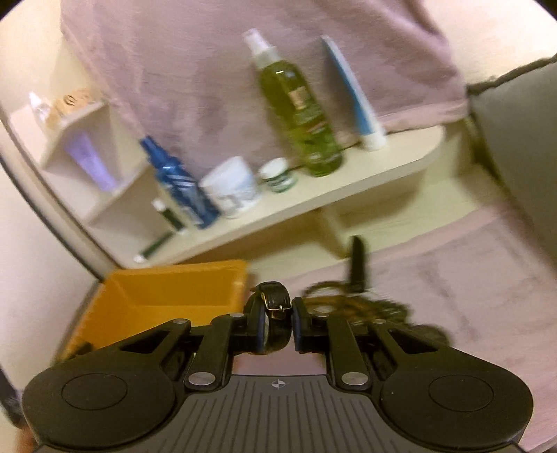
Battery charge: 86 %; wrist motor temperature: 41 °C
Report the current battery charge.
86 %

What's the range from the camera to the pale shelf seen at (x=313, y=195), in cm?
27.1 centimeters

Range to the orange tray seen at (x=167, y=293), in cm?
37.5 centimeters

For this image, is the green bottle seen at (x=299, y=115) less than 20 centimeters away from the camera? Answer yes or no.
No

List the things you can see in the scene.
There are pale shelves holding bottles, a white container, a small jar and a tube, along with an orange bin, a coiled brown item, pinkish fabric and a grey cushion.

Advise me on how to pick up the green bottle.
Grip it gently but firmly around its body and keep it upright, taking care not to knock the items beside it.

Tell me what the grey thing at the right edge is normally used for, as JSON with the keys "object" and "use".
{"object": "grey cushion", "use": "resting or leaning against"}

